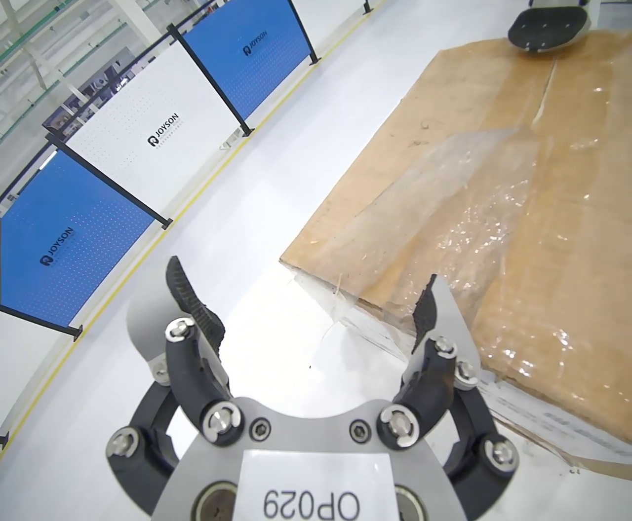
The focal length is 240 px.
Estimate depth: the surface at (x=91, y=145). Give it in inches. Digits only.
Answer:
76.0
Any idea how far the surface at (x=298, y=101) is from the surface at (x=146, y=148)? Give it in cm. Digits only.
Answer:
165.7
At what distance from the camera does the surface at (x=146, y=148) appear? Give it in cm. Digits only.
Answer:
222.5
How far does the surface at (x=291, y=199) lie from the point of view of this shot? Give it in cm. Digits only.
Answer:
169.0
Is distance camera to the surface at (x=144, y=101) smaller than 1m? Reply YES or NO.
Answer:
NO
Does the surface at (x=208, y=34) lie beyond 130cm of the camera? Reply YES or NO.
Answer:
YES
